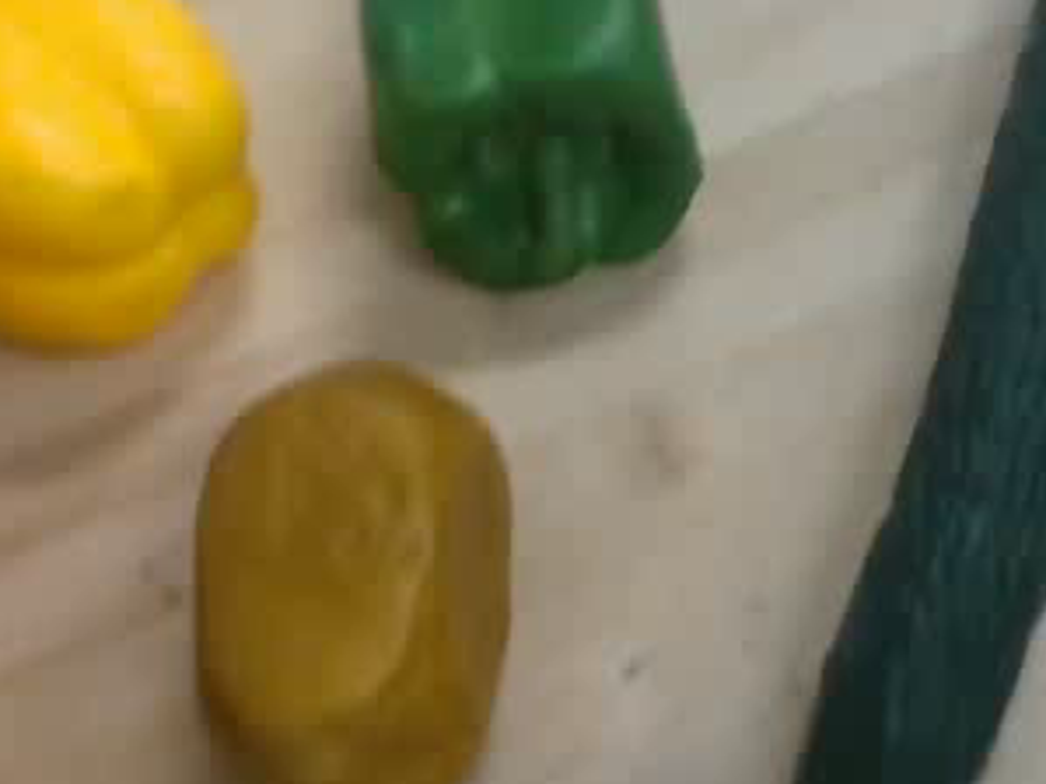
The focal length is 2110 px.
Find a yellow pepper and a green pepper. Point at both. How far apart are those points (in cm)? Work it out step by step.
Yellow pepper: pixel (29, 124), depth: about 40.1 cm
Green pepper: pixel (533, 127), depth: about 41.8 cm
Difference across the image: about 9.2 cm
Depth difference = 41.8 - 40.1 = 1.7 cm
Straight-line distance = sqrt(difference across the image^2 + depth difference^2) = sqrt(9.2^2 + 1.7^2) = 9.4 cm
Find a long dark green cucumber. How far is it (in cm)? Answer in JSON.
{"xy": [921, 666], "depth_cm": 37.8}
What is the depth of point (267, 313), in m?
0.458
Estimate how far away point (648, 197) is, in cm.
43.9
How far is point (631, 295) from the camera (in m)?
0.454
